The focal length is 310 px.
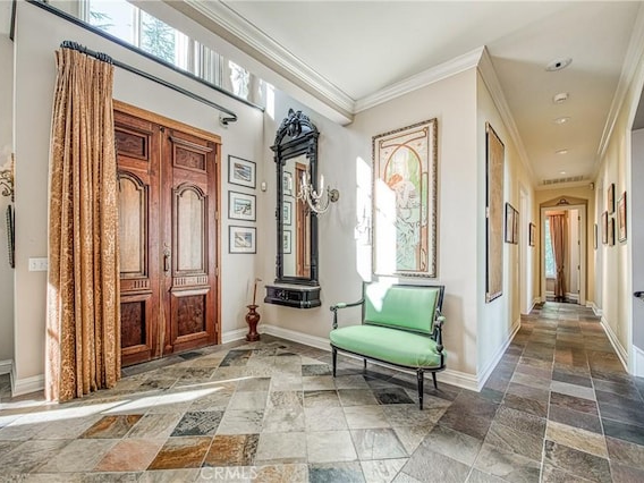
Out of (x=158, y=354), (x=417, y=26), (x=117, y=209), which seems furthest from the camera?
(x=158, y=354)

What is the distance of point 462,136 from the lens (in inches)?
111

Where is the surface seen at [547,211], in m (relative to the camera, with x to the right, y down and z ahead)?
(6.13, -0.82, 8.41)

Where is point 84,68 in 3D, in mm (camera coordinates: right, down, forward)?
(-2154, -1566, 2766)

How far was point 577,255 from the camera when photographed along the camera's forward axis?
8711mm

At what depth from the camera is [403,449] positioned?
1.89 m

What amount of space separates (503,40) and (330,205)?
2262mm

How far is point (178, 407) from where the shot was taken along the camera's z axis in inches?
94.4

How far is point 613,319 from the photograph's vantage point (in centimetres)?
422

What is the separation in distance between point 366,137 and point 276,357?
2.75m

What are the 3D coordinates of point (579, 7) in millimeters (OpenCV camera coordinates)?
(1845, -1674, 2210)

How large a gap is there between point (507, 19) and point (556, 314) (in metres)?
5.96

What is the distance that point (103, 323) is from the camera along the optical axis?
2772mm

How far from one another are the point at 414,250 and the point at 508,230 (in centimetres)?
200

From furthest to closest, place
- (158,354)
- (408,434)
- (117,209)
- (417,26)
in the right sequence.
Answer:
(158,354)
(117,209)
(417,26)
(408,434)

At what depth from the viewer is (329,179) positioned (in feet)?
12.7

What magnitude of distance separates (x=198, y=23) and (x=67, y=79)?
1465mm

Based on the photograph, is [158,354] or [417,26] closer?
[417,26]

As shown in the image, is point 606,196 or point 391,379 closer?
point 391,379

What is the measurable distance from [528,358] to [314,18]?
4.09m

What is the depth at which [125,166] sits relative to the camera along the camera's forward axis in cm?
325

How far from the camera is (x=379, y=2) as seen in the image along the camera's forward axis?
7.20ft
